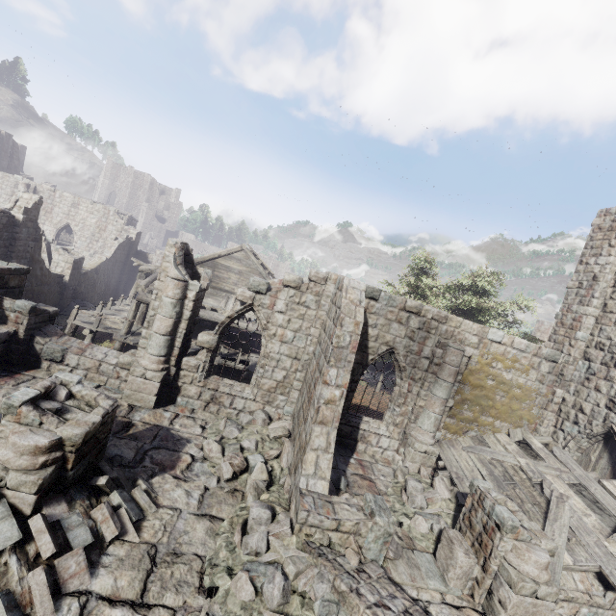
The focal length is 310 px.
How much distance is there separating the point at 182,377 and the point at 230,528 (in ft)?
17.8

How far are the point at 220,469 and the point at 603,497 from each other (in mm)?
11398

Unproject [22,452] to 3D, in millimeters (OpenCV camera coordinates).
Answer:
(-4640, 2355, 5008)

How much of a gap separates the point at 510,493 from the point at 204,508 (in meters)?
9.13

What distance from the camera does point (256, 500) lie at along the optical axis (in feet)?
22.5

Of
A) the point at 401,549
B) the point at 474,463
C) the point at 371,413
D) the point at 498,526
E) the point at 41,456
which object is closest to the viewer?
the point at 41,456

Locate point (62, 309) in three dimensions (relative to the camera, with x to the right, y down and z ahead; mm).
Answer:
(-18252, 107, 22859)

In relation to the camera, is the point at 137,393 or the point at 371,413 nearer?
the point at 137,393

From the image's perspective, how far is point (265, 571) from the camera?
18.2ft

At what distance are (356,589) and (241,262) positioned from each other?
1615 cm

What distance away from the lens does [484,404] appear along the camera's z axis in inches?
471

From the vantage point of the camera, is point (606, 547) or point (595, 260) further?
point (595, 260)

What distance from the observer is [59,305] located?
2261cm

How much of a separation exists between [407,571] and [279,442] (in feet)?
14.5

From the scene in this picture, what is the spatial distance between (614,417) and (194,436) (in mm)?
13628

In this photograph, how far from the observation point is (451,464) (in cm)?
1081

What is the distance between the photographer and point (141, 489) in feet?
21.7

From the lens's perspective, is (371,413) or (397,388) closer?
(397,388)

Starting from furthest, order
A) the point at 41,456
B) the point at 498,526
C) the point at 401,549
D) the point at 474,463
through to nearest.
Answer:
the point at 474,463 > the point at 401,549 > the point at 498,526 > the point at 41,456

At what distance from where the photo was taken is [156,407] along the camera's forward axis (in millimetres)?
10211

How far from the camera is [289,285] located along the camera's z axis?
417 inches

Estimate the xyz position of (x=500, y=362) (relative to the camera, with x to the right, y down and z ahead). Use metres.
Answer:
(7.37, 2.09, 11.83)

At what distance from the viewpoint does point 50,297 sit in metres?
21.5
